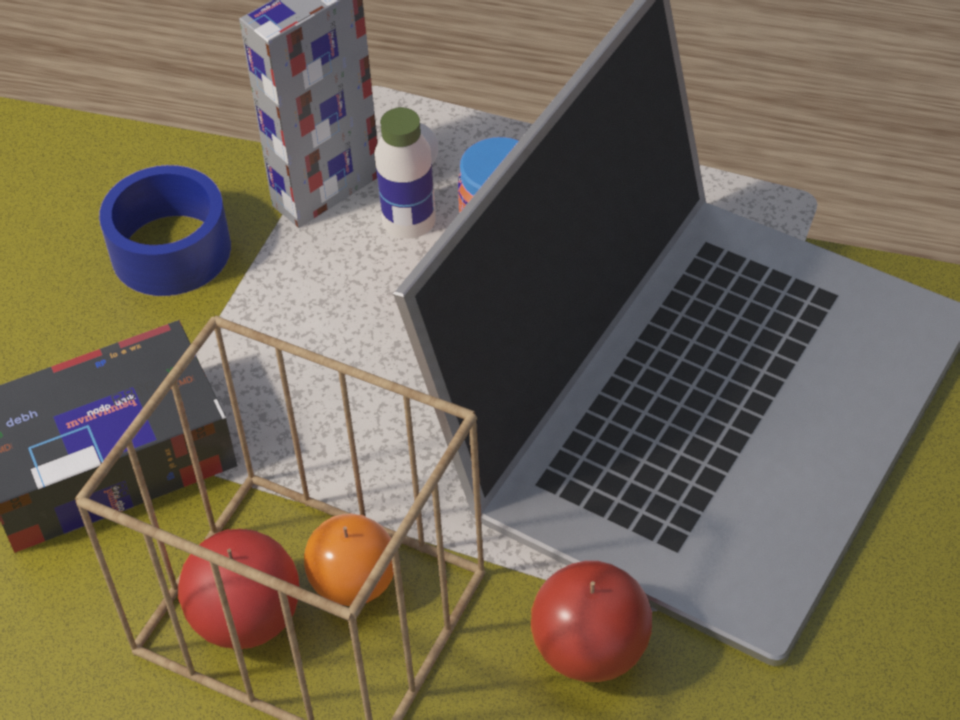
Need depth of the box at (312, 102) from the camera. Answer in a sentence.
I'd estimate 4.4 feet.

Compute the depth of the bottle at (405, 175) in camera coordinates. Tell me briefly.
Looks like 4.4 feet.

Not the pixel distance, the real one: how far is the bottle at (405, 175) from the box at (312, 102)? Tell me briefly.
About 0.3 feet, straight-line.

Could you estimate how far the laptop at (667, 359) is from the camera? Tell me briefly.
Looks like 4.2 feet.

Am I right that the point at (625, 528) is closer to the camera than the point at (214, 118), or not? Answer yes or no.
Yes

